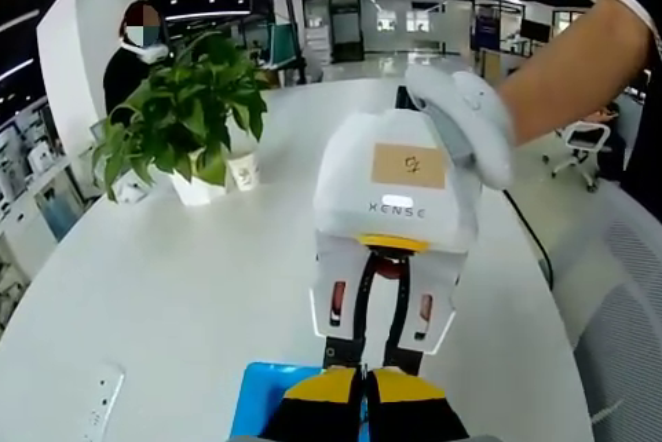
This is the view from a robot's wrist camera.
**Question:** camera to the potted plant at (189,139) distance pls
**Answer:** Depth: 435 mm.

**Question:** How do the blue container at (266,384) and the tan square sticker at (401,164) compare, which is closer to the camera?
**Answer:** Closer: the tan square sticker

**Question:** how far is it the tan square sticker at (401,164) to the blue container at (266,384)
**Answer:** Best guess: 254 mm.

